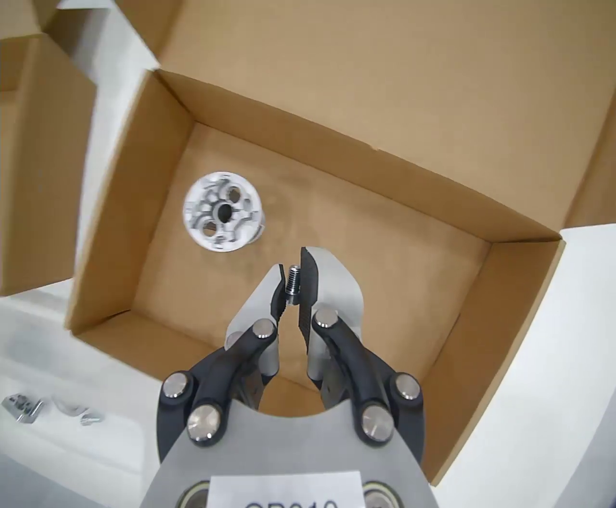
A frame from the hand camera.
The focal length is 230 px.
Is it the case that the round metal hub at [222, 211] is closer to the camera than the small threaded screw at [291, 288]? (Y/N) N.
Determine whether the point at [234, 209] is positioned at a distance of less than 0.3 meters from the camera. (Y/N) Y.
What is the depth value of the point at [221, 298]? ~230 millimeters.
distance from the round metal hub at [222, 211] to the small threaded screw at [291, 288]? ~85 millimeters.
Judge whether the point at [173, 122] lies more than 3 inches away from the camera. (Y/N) Y.
